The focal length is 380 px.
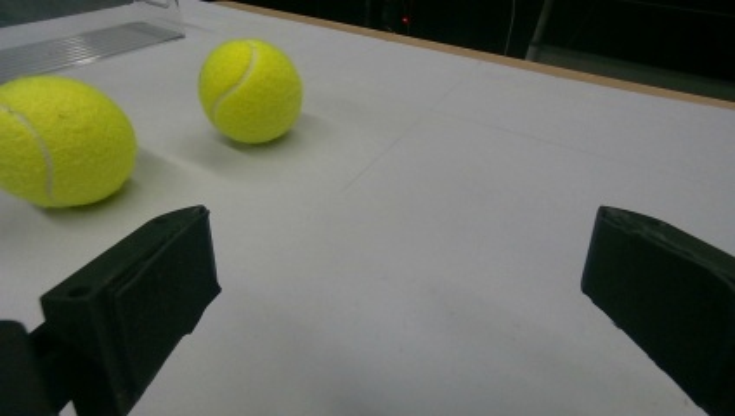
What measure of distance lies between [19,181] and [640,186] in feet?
1.137

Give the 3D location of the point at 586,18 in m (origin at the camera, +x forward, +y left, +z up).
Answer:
(1.302, -0.766, 0.660)

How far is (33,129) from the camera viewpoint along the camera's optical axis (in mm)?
167

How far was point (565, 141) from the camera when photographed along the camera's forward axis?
0.935 ft

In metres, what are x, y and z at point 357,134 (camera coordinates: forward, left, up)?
(0.280, 0.007, 0.054)

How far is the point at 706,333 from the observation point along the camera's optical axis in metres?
0.065

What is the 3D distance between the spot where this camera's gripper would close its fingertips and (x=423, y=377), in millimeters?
66

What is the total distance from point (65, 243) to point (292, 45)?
32.5 centimetres

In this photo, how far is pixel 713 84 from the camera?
4.011 ft

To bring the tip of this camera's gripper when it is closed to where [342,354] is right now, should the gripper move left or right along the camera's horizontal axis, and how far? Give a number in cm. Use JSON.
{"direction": "left", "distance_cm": 1.8}

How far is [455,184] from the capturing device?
23.7 centimetres

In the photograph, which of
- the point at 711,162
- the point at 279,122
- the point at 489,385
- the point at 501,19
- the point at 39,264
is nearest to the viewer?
the point at 489,385

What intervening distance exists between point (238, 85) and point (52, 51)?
0.271 m

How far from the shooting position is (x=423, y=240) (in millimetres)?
198

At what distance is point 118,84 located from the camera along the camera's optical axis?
331 mm

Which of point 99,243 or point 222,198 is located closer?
point 99,243

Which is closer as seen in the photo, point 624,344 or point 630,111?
point 624,344

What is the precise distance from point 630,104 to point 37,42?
0.549 metres

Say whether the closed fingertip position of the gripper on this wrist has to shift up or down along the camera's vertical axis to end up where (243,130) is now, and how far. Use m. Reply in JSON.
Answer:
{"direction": "up", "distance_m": 0.055}

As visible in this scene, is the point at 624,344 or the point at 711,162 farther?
the point at 711,162

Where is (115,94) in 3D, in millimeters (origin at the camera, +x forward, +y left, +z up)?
(315, 212, 95)

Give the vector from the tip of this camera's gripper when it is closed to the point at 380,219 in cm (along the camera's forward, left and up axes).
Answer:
(9.7, 0.1, 0.0)

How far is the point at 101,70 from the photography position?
35.4cm

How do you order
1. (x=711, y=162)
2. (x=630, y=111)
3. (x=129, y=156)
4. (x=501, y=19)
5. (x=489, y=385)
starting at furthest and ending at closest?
1. (x=501, y=19)
2. (x=630, y=111)
3. (x=711, y=162)
4. (x=129, y=156)
5. (x=489, y=385)

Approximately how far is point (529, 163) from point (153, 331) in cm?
25.0

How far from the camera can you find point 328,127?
0.286 meters

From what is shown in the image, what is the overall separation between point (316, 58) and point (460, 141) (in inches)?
8.09
